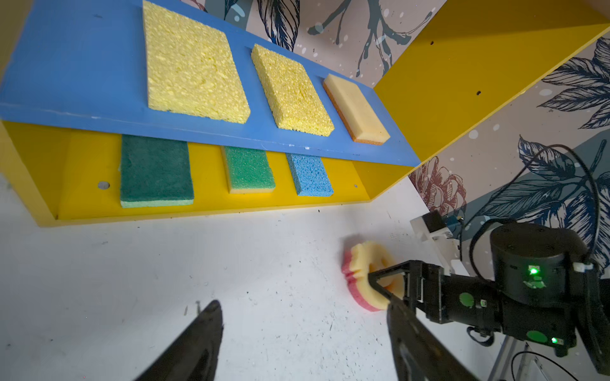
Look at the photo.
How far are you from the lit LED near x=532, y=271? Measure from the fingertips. About 25 cm
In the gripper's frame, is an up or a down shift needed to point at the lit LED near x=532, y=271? Down
